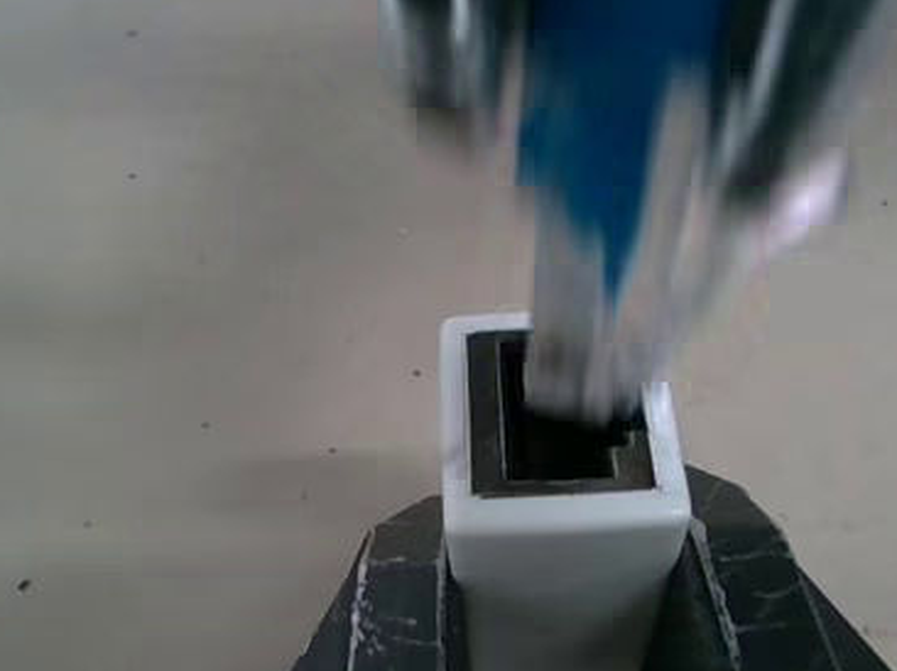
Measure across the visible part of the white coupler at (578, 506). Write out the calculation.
Physical size ≈ 1.9 cm
Endpoints: (444, 509), (689, 505)
Size in the image = sqrt((689 - 444)^2 + (509 - 505)^2) = 245 px
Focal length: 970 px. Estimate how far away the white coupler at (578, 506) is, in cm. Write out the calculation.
Depth = focal length * physical size / size in the image = 970 * 1.9 / 245 = 7.5 cm
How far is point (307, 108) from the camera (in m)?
0.137
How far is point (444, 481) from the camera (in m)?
0.076
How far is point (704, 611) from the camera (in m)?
0.071
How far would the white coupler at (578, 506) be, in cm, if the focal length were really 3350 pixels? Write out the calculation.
Depth = focal length * physical size / size in the image = 3350 * 1.9 / 245 = 26.0 cm
